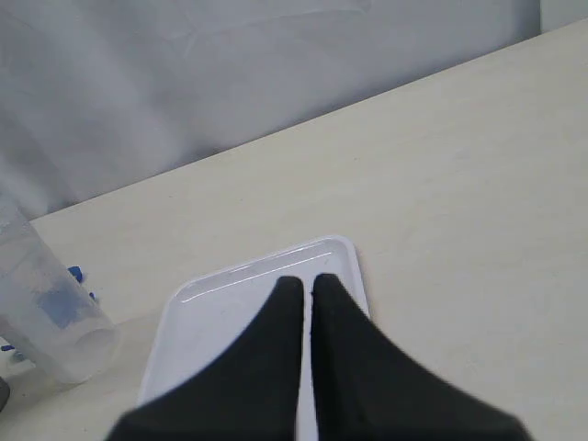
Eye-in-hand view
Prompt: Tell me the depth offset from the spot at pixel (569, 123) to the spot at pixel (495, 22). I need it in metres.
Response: Approx. 0.191 metres.

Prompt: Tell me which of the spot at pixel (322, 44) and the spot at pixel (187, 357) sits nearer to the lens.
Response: The spot at pixel (187, 357).

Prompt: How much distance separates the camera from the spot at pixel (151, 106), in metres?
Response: Approx. 0.700 metres.

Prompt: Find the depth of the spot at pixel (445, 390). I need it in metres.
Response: Approx. 0.065 metres.

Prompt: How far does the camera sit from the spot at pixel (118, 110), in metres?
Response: Approx. 0.702 metres.

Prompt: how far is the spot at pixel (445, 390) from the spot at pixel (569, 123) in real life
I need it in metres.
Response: Approx. 0.483 metres.

